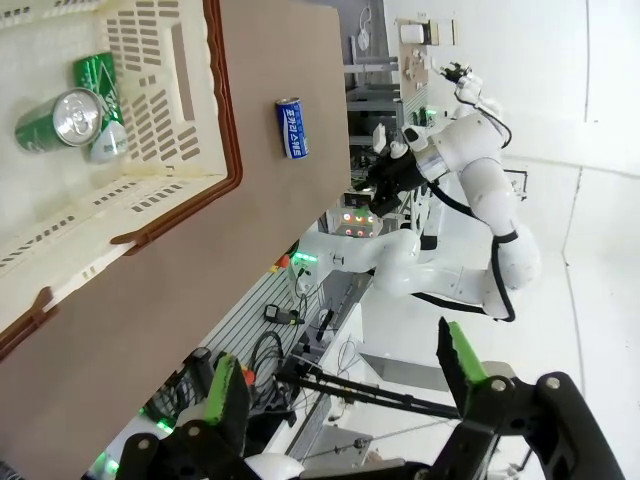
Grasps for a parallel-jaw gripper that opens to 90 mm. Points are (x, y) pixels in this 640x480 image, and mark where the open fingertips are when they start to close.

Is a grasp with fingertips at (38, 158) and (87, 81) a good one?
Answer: Yes

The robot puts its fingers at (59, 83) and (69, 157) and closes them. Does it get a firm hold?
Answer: Yes

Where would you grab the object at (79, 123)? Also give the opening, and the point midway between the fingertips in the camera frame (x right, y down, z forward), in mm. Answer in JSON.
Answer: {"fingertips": [[60, 82], [71, 157]], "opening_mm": 74, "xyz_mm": [-235, -117, 262]}

